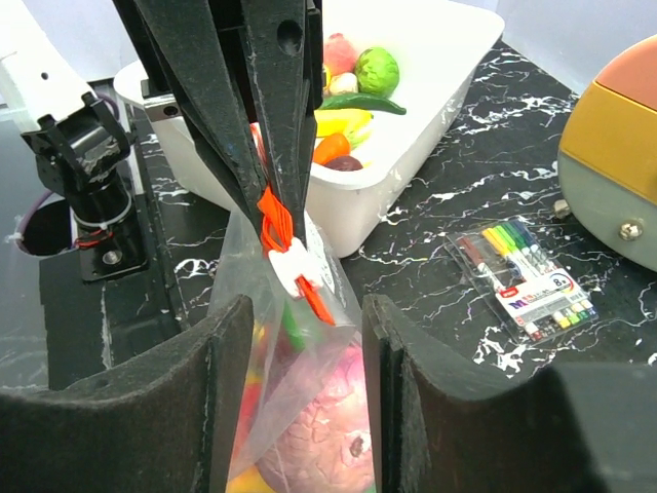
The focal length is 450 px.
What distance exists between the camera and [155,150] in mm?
618

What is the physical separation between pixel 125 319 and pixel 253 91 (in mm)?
375

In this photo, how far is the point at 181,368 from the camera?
8.5cm

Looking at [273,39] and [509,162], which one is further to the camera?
[509,162]

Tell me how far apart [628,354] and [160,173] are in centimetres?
57.9

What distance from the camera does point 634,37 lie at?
65.4 cm

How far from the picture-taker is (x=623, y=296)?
47.7 centimetres

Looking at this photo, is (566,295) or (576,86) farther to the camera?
(576,86)

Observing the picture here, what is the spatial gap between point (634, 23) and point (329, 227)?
58.6 cm

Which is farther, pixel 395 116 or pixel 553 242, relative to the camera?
pixel 395 116

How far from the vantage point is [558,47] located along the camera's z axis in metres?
0.780

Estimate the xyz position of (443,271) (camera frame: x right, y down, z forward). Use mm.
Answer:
(128, 28, 493)

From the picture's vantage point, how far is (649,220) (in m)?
0.446

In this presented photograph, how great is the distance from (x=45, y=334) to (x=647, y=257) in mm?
621

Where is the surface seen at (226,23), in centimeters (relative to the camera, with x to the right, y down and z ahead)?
(-3.2, -7.1, 14.1)

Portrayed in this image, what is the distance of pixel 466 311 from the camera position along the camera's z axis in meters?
0.460

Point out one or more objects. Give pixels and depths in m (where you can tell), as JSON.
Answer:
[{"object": "slider", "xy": [299, 269], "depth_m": 0.136}, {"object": "bag", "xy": [306, 412]}]

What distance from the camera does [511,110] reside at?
711 mm
